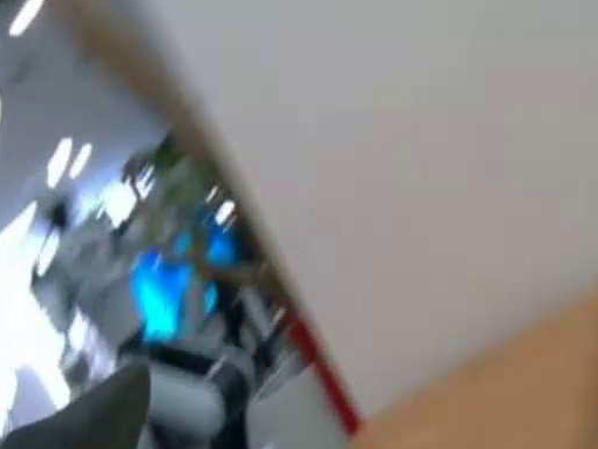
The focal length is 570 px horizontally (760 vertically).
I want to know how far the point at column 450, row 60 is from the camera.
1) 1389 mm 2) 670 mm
2)
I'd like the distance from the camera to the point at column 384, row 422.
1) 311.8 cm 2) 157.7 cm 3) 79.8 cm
3)
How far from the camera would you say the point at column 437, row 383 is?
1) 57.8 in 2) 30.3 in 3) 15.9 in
2)
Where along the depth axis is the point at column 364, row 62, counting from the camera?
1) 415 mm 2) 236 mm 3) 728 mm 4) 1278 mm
3)
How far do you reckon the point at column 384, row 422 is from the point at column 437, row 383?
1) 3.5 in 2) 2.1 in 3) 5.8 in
1)
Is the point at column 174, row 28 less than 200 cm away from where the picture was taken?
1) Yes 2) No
1)
